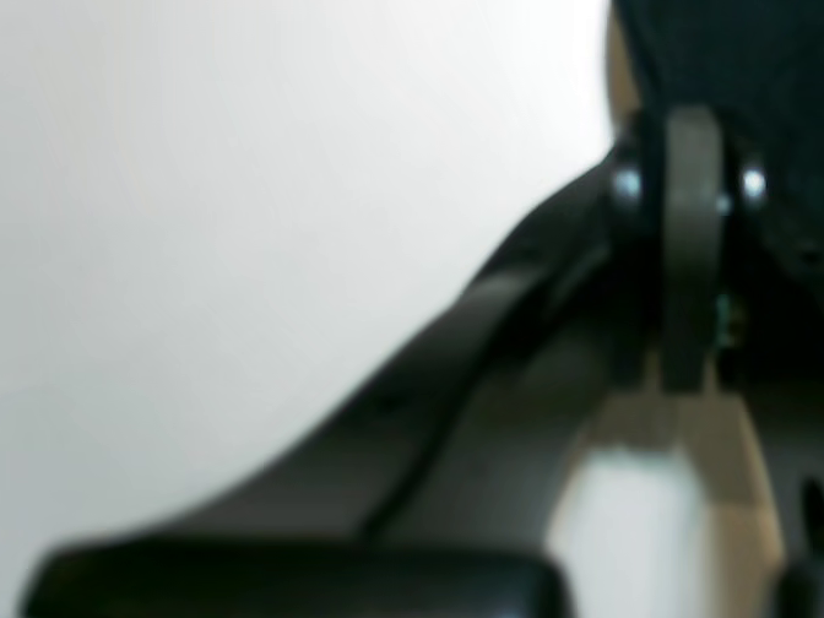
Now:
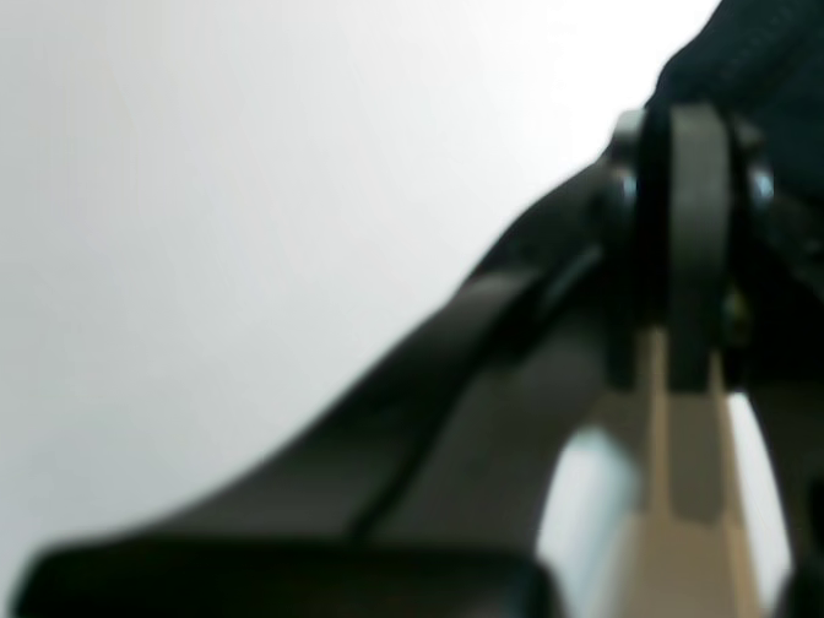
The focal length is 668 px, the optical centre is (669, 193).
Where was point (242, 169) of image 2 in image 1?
out of view
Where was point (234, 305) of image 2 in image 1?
[271, 22]
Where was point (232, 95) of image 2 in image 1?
out of view
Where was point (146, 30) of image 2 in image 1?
out of view
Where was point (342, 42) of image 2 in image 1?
out of view
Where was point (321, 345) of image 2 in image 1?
[348, 37]
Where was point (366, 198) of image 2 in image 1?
out of view
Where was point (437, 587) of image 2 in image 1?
on the gripper
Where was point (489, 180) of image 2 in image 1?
out of view
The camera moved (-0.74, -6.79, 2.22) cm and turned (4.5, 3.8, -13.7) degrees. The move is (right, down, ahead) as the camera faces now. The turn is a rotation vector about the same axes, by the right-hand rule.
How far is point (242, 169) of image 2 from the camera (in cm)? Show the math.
Same point in image 1: out of view, so can't triangulate
Depth by eye ~ 12.8 cm
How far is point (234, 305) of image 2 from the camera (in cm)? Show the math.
Same point in image 1: (271, 22)
Lens distortion: small
Without the rotation = (271, 22) rotated by (-4.5, -3.8, 13.7) degrees = (266, -25)
Parallax in y = -25 - 305 = -330 px
Pixels from centre = -25 - 193 = -218 px
Depth = (focal length * move down - pixels from centre * move ahead) / parallax = (668 * (-6.79) - (-218) * 2.22) / (-330) = (-4535.72 - (-483.96)) / (-330) = -4051.76 / (-330) = 12.3 cm
